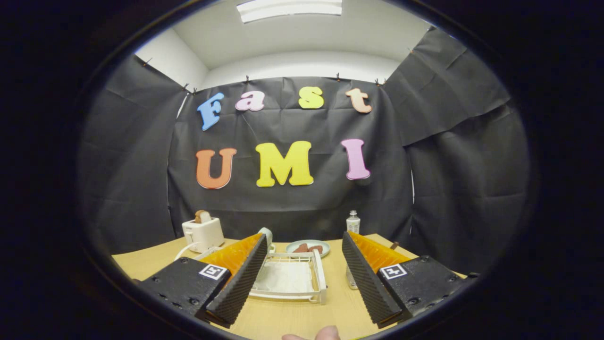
The camera depth at the surface at column 300, row 67 is 1165 mm.
The surface at column 340, row 137 appears at a camera distance of 999 mm.
The estimated depth of the surface at column 359, row 148 from the camera is 973 mm.
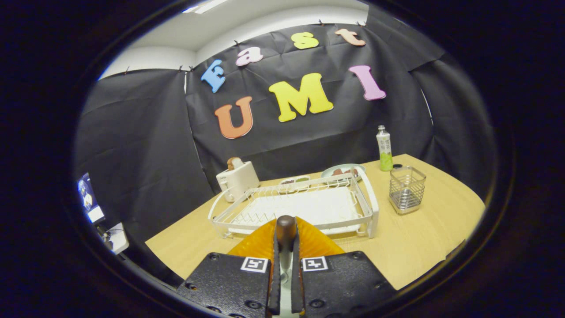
The camera depth at the surface at column 181, row 129 is 834 mm.
The surface at column 309, row 195 appears at a camera distance of 493 mm.
The estimated depth of the surface at column 234, row 251 from the camera is 80 mm.
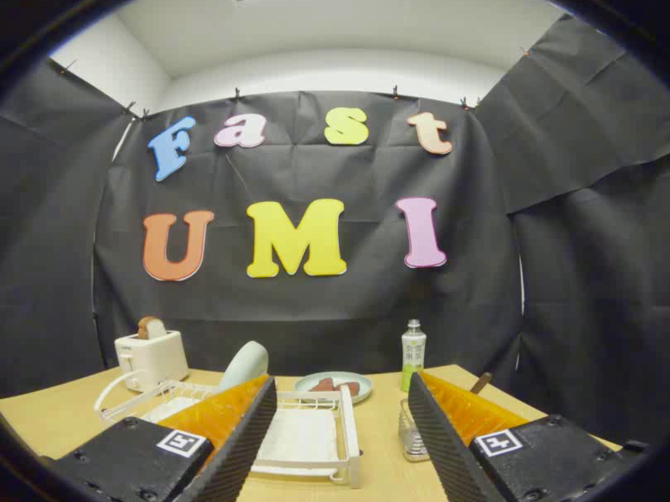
The camera depth at the surface at column 519, row 198 is 887 mm.
The surface at column 470, row 118 appears at a camera distance of 1095 mm.
The estimated depth of the surface at column 547, row 371 from the camera is 645 mm.
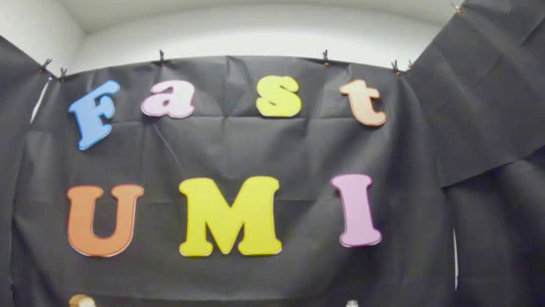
The camera depth at the surface at column 216, row 214 is 941 mm.
The surface at column 219, row 143 appears at a camera distance of 1075 mm.
The estimated depth of the surface at column 388, row 239 from the camera is 970 mm.
